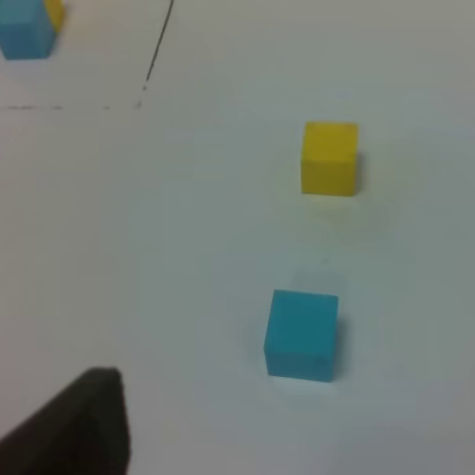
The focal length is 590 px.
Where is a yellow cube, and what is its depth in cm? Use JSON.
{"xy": [329, 157], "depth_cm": 42.9}
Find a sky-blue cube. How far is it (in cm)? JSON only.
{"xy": [301, 333], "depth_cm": 34.1}
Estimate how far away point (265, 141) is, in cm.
49.5
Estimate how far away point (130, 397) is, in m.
0.360
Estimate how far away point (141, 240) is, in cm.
43.3
